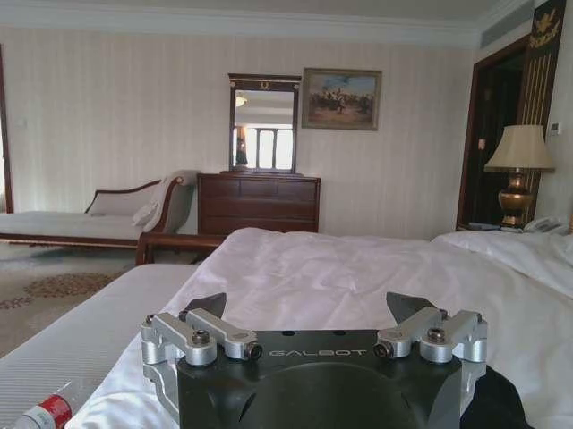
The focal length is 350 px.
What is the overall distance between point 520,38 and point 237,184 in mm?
2679

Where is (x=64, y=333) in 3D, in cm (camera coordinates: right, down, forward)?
(-66.3, 33.8, 103.4)

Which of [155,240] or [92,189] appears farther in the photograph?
[92,189]

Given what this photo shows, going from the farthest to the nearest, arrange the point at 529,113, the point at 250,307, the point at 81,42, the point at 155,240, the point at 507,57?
the point at 81,42 > the point at 507,57 > the point at 529,113 > the point at 155,240 > the point at 250,307

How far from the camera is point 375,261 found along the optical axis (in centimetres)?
132.0

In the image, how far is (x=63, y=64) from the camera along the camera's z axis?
3.564 meters

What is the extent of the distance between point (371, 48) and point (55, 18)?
10.480 ft

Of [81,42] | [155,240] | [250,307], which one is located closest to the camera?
[250,307]

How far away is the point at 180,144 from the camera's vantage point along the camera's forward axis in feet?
12.117

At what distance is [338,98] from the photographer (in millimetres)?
3653

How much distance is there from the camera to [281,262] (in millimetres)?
1259

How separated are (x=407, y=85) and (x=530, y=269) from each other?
291.0 centimetres

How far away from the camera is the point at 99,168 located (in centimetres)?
371.2

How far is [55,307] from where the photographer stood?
2270 mm

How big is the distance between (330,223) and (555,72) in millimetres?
2258

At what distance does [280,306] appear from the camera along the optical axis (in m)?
0.848

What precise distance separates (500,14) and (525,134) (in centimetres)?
153.0

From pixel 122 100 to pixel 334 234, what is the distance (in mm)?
2635

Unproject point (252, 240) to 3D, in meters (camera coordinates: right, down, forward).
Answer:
(-0.160, 0.094, 1.565)

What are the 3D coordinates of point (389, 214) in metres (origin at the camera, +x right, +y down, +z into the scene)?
(1.097, -0.061, 3.837)

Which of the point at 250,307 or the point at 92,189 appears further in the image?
the point at 92,189

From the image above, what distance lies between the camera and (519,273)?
1.244 m

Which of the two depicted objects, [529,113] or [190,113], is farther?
[190,113]
